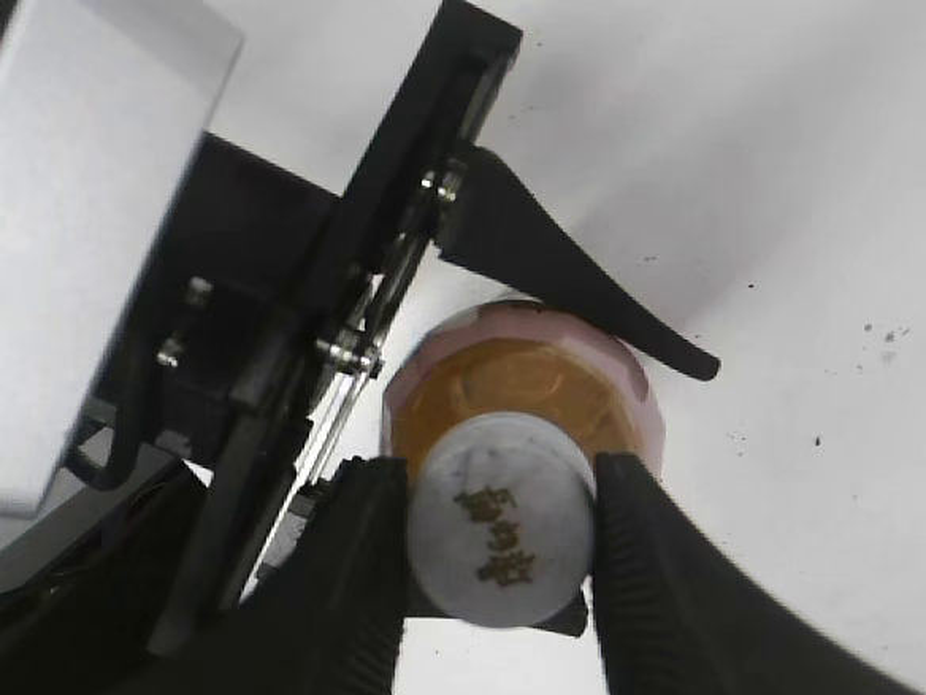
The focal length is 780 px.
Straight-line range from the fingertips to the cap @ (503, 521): 13 mm.
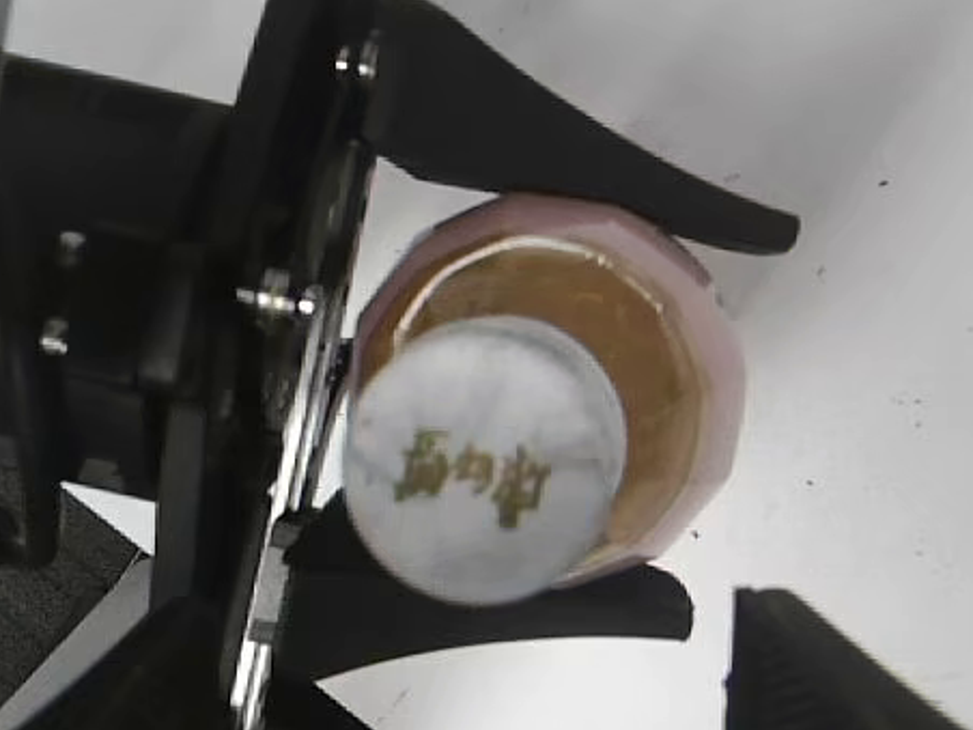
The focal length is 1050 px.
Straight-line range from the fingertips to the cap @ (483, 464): 31 mm.
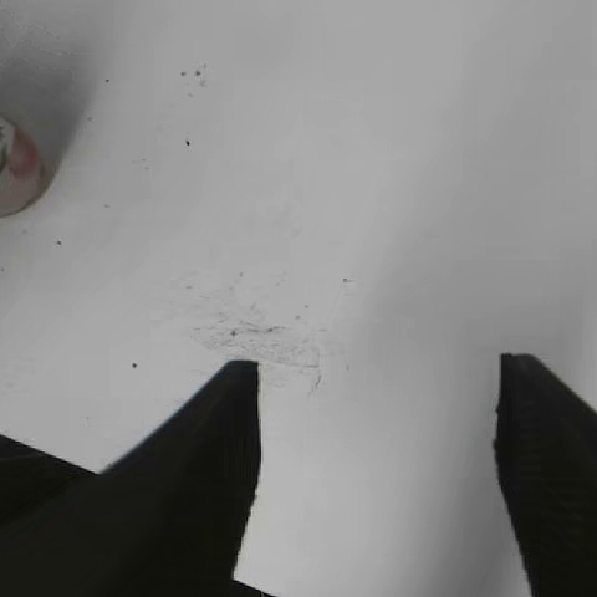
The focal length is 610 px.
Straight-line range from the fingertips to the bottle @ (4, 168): 334 mm.
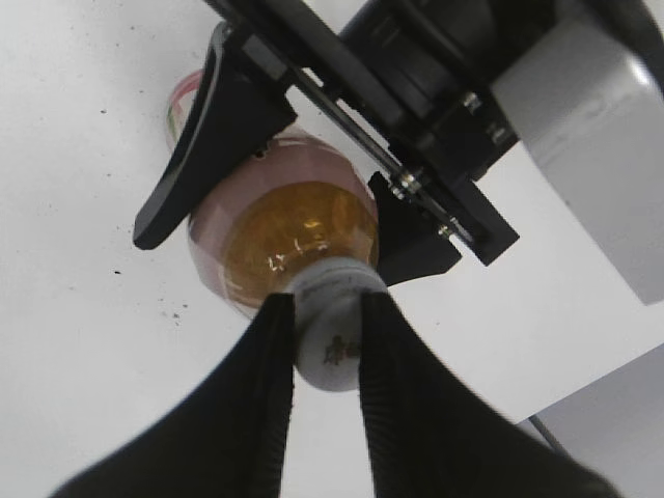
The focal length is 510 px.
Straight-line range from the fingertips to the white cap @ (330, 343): 10 mm.
